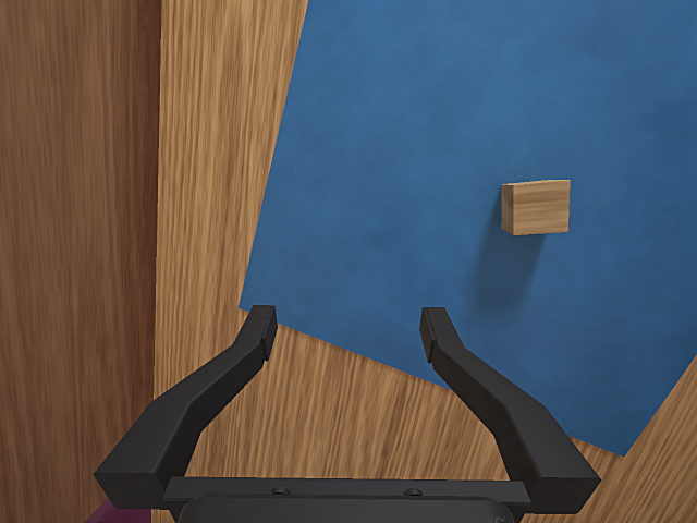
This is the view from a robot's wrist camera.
The distance from the camera to the cube located at (536, 207) is 22.9 cm.
When the spot at pixel (39, 497) and the spot at pixel (241, 287) are compared by distance to the camera, the closer is the spot at pixel (241, 287).
The distance between the lens and the spot at pixel (533, 22) is 23.3 cm.
The camera's distance to the spot at pixel (648, 217) comes out to 24.8 cm.
From the lens, the spot at pixel (437, 209) is about 27.5 cm away.
The spot at pixel (648, 217) and the cube located at (536, 207) are 9.5 cm apart.
The range from the camera to the spot at pixel (225, 113) is 29.2 cm.
